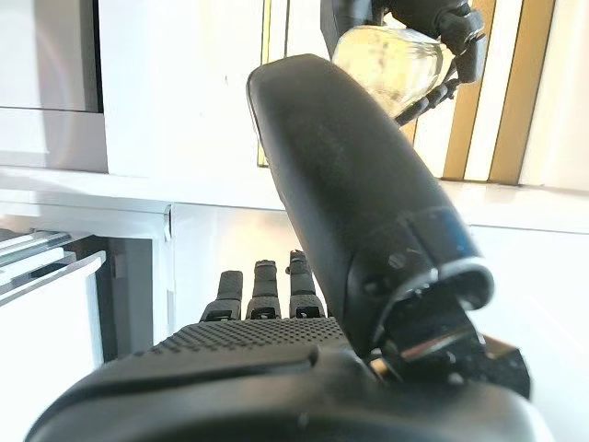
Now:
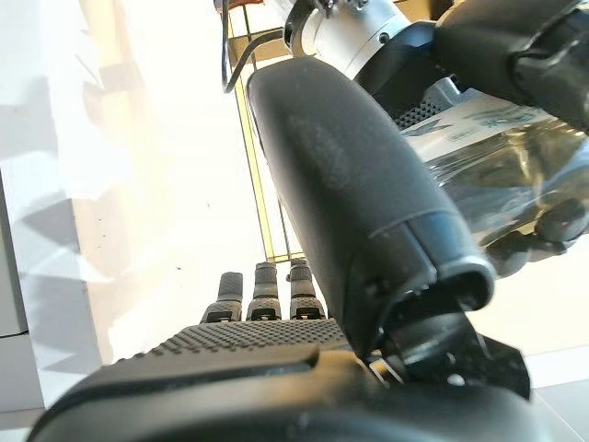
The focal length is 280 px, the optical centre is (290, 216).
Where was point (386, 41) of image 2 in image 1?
out of view
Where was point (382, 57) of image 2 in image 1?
out of view
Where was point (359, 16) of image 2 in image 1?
out of view
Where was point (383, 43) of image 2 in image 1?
out of view
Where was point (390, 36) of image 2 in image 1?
out of view
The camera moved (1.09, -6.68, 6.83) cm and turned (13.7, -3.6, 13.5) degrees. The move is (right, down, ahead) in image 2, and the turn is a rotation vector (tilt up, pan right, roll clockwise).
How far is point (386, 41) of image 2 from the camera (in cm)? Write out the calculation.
Same point in image 1: out of view, so can't triangulate
Estimated depth ≈ 15.6 cm
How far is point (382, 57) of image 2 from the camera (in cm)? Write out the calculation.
Same point in image 1: out of view, so can't triangulate
Estimated depth ≈ 15.9 cm
